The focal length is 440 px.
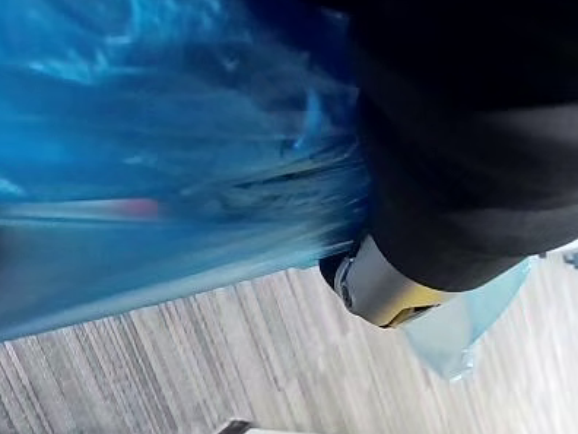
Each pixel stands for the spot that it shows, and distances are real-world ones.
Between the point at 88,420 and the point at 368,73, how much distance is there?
739 mm

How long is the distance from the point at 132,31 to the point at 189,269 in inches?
3.56

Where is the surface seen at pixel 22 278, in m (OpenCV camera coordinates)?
(-0.075, 0.018, 0.139)

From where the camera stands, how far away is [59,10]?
0.07 metres

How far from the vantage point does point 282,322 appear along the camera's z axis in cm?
90.9

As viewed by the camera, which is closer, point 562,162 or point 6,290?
point 562,162

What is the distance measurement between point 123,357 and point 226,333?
18.0 centimetres

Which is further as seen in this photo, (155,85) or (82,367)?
(82,367)

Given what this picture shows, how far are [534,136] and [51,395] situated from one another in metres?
0.73

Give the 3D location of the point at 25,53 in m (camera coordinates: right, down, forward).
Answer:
(-0.049, -0.031, 0.095)

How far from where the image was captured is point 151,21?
0.08 m

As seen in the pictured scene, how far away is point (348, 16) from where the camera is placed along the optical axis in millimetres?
76

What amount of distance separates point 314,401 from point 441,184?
91.5cm

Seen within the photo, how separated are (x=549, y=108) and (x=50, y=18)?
78 mm

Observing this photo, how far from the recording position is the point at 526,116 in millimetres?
67

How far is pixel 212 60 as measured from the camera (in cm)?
9.2

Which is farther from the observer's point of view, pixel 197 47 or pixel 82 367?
pixel 82 367

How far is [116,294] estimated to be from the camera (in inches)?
6.19

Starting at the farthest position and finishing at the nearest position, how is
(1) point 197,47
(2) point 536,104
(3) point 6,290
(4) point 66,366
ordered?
(4) point 66,366 → (3) point 6,290 → (1) point 197,47 → (2) point 536,104

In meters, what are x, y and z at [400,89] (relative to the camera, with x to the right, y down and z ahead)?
(0.019, -0.022, 0.076)

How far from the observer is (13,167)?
111 millimetres

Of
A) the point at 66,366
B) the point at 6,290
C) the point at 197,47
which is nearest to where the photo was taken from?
the point at 197,47

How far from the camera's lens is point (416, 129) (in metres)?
0.08
